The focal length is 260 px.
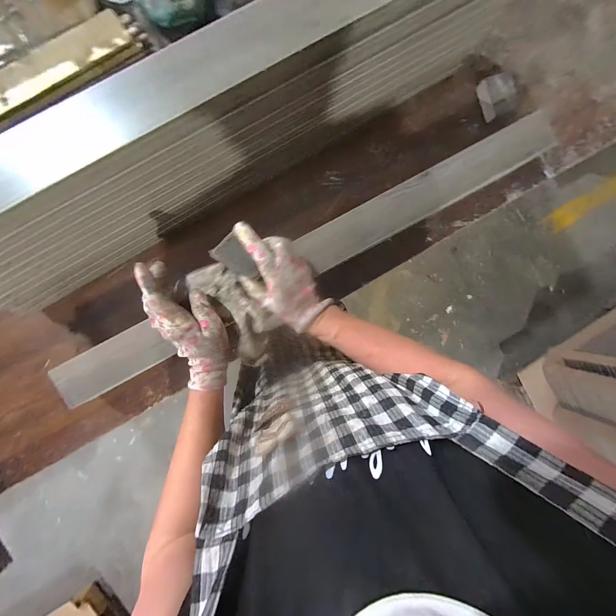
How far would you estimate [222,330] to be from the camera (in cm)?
34.0

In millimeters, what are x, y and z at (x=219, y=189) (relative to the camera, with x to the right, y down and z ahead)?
(-136, -181, 405)

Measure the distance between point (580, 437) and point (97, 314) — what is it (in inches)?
66.37

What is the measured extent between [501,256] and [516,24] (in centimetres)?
114.2

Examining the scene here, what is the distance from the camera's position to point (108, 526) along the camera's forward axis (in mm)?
1277

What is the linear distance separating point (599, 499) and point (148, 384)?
1.753 feet

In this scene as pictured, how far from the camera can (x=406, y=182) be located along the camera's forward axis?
1.350ft

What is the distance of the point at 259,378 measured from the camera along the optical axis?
20.68 inches

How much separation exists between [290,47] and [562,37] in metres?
0.620

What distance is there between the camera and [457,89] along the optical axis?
0.493 m

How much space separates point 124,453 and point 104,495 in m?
0.232

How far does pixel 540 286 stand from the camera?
1.349m

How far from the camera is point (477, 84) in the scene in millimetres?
490

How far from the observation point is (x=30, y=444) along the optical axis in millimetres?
441

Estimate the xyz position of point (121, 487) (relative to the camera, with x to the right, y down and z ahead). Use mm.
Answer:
(-898, 863, 1270)

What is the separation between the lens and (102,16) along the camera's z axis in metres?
0.400

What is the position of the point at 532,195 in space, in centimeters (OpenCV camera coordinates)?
(112.1, -56.2, 131.9)

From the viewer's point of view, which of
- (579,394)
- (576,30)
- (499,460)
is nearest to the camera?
(499,460)

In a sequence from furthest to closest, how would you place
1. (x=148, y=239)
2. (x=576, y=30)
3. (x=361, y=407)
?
(x=576, y=30), (x=148, y=239), (x=361, y=407)

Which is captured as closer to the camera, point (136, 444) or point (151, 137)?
point (151, 137)

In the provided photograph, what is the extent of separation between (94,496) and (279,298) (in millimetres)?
1605

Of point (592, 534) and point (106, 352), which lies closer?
point (592, 534)

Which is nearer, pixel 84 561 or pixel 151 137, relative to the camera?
pixel 151 137
